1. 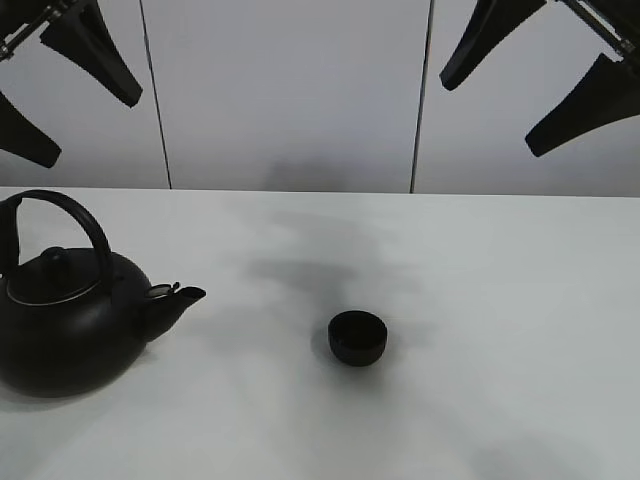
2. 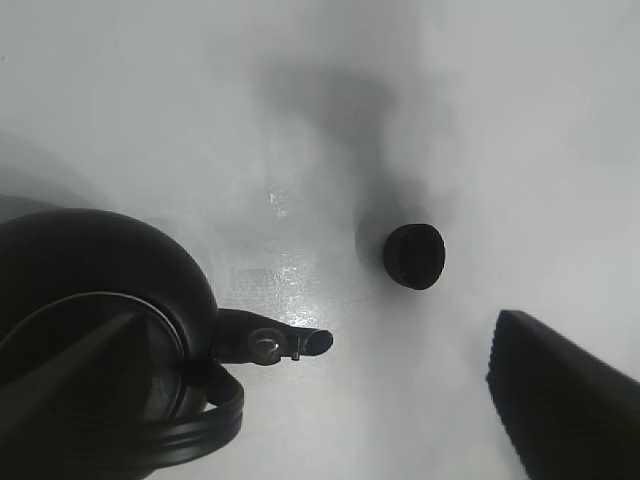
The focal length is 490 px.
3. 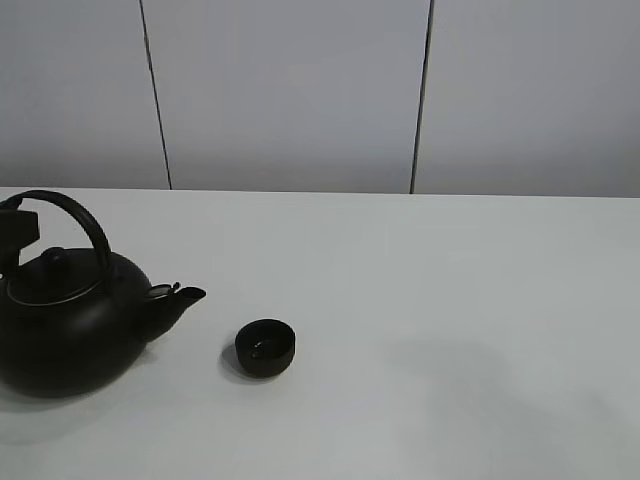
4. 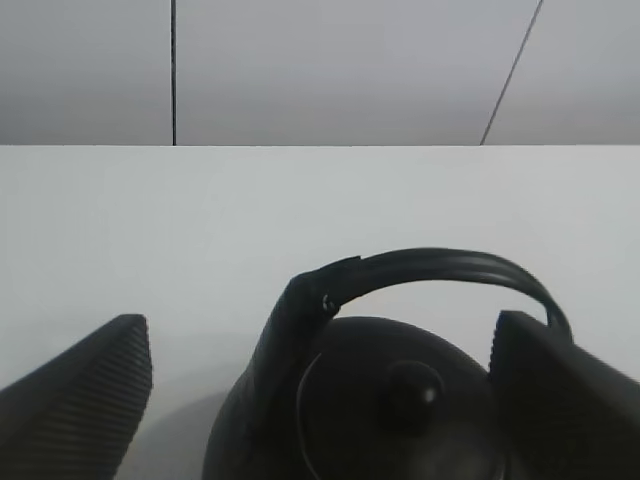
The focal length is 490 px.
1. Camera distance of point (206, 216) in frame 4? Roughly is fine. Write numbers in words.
Thirty-eight centimetres.
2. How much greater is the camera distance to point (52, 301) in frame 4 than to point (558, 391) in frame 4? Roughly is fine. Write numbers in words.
Twenty-one centimetres.
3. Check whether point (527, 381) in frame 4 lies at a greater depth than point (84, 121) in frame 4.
No.
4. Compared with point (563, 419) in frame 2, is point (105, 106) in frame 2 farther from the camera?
Yes.
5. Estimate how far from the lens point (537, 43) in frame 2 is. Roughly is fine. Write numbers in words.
Forty-nine centimetres.
